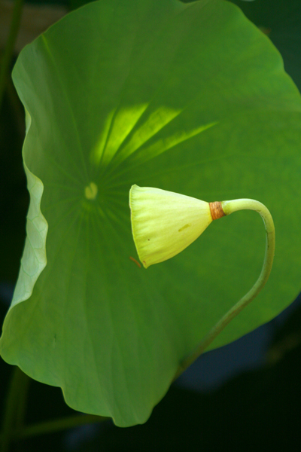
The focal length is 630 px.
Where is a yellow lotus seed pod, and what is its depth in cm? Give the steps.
Location: (165, 222)
Edge pixels: (132, 230), (210, 211)
Size in pixels = sqrt((210 - 132)^2 + (230 - 211)^2) = 80 px
Physical size ≈ 8.2 cm
Depth = focal length * physical size / size in pixels = 630 * 8.2 / 80 = 64.6 cm
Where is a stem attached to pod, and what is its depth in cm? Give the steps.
Location: (256, 288)
Edge pixels: (174, 378), (259, 202)
Size in pixels = sqrt((259 - 174)^2 + (378 - 202)^2) = 195 px
Physical size ≈ 21.2 cm
Depth = focal length * physical size / size in pixels = 630 * 21.2 / 195 = 68.5 cm
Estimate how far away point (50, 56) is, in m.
0.766
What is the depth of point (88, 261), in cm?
84.8
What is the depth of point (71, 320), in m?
0.811
